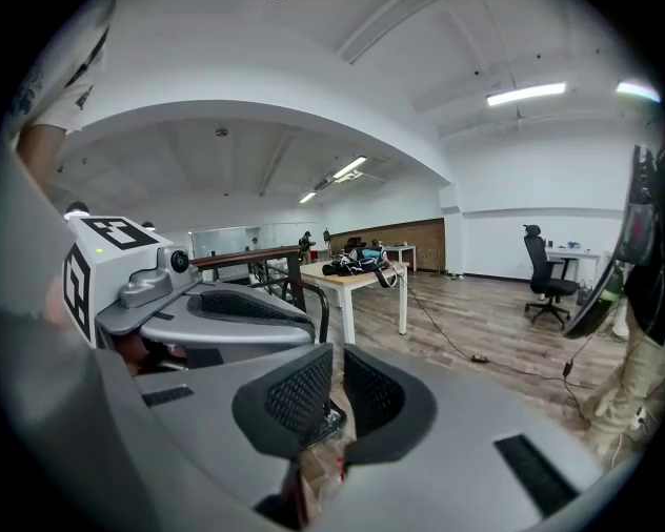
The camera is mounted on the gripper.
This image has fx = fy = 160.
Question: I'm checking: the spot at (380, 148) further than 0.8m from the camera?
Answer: yes

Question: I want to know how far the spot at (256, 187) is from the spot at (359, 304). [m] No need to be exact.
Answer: 5.9m

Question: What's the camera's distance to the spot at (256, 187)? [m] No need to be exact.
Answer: 5.5m

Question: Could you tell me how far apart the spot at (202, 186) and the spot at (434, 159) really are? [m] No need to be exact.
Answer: 7.0m

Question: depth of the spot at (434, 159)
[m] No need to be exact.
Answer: 2.3m

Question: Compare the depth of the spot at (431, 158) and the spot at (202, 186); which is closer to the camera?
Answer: the spot at (431, 158)

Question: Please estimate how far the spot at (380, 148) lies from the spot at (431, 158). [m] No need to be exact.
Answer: 1.4m

